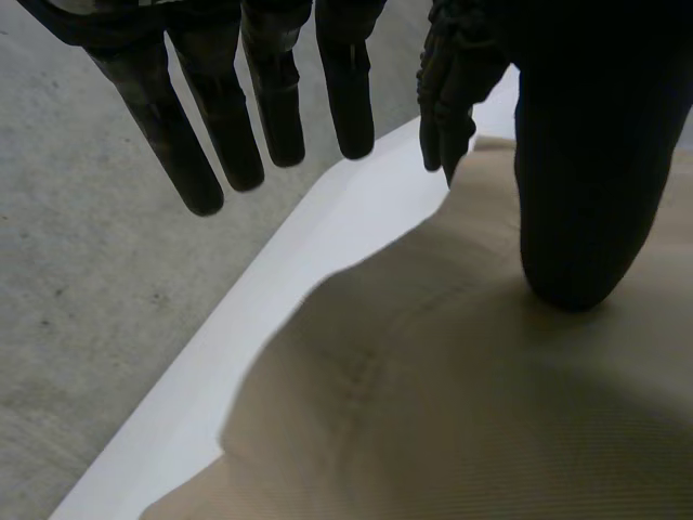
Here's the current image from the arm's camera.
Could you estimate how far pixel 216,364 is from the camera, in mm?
I'd estimate 471 millimeters.
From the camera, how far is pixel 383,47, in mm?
1106 millimeters from the camera.
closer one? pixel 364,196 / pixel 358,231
pixel 358,231
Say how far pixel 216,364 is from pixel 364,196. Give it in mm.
It comes to 280 millimeters.
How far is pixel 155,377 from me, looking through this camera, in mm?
I'd say 574 millimeters.
